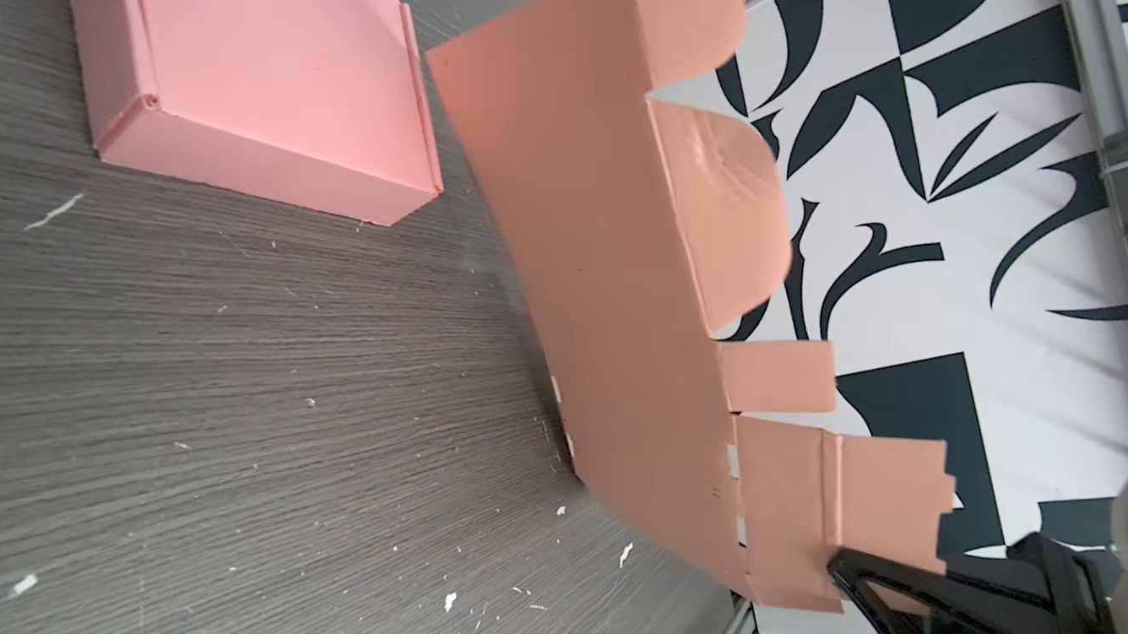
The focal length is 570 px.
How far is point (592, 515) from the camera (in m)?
0.471
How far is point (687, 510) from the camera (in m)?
0.343
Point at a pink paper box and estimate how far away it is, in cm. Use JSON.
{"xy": [249, 56], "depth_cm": 22.1}
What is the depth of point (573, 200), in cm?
29.0
